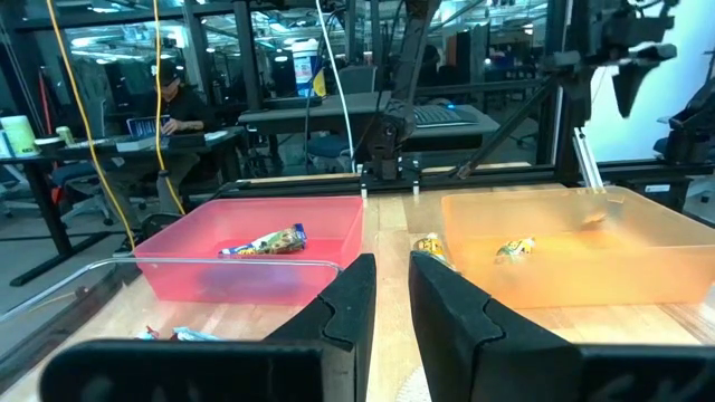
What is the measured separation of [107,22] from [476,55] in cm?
268.7

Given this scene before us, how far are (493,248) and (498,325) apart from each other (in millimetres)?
481

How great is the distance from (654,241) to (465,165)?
14.66 inches

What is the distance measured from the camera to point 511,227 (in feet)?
1.72

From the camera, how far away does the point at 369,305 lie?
0.07 metres

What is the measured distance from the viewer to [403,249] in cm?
52.3

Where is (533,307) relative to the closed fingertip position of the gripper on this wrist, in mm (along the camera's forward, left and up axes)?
(269, -172, -90)

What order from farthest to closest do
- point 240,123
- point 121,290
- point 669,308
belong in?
point 240,123, point 121,290, point 669,308

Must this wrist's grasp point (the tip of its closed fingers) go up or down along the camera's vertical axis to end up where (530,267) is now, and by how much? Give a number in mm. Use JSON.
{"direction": "down", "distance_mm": 43}

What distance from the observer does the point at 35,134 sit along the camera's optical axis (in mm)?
1492

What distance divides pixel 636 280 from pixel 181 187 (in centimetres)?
182.2

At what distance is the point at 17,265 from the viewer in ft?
6.05

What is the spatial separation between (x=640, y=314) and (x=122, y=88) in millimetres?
2497

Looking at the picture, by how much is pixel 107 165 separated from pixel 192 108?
0.49 meters

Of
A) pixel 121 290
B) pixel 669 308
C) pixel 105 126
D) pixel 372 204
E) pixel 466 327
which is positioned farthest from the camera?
pixel 105 126

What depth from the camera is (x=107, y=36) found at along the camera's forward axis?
238.9 centimetres

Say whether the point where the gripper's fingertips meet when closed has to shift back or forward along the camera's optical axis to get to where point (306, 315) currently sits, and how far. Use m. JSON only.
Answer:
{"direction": "back", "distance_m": 0.044}

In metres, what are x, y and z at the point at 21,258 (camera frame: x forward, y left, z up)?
(1.910, 1.808, -0.289)

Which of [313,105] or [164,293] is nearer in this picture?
[164,293]

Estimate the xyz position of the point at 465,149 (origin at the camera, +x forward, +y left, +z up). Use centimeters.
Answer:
(107.5, -31.1, 16.5)

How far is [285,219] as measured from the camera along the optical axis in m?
0.58

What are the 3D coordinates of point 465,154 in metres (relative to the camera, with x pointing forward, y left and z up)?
(1.073, -0.310, 0.148)

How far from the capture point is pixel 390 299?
412 millimetres

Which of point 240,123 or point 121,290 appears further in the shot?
point 240,123

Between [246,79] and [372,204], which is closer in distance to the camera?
[372,204]

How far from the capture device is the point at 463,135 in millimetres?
1046

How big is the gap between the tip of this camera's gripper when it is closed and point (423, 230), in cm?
47.4
